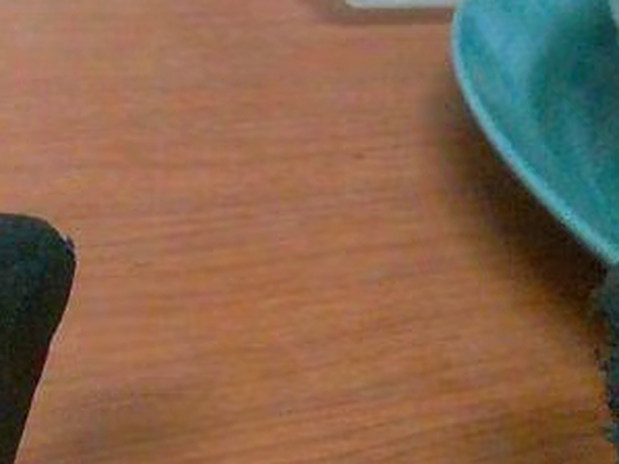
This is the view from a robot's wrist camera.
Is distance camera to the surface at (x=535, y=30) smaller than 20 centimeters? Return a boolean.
false
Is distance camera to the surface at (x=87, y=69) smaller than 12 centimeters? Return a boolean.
false
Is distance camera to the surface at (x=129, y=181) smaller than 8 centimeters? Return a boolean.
false
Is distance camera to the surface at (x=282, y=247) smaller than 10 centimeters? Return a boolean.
false
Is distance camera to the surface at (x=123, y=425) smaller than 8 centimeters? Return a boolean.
false
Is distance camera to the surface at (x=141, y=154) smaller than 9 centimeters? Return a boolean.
false
